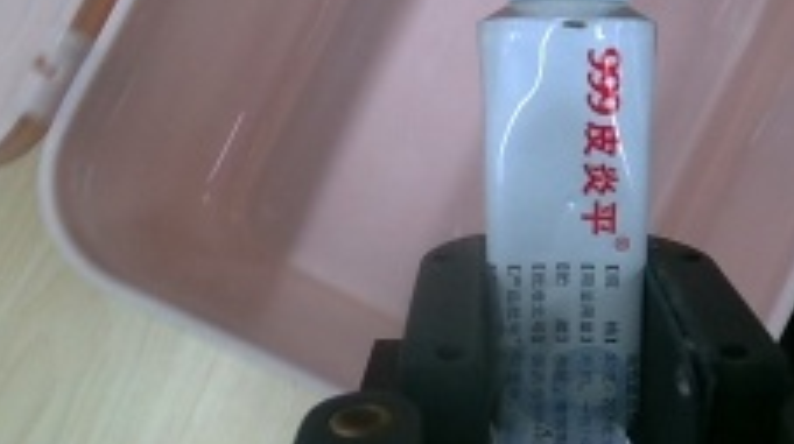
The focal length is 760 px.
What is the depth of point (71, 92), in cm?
15.2
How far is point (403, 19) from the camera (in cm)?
28.8
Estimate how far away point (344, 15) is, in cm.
28.3
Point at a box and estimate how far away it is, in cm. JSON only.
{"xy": [246, 78], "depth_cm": 26.9}
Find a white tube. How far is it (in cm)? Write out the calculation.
Pixel: (564, 43)
Edges: (490, 261), (640, 262)
Apparent size = sqrt((640 - 490)^2 + (262 - 261)^2) = 150 px
Real size: about 1.9 cm
Distance from the camera = focal length * real size / apparent size = 760 * 1.9 / 150 = 9.6 cm
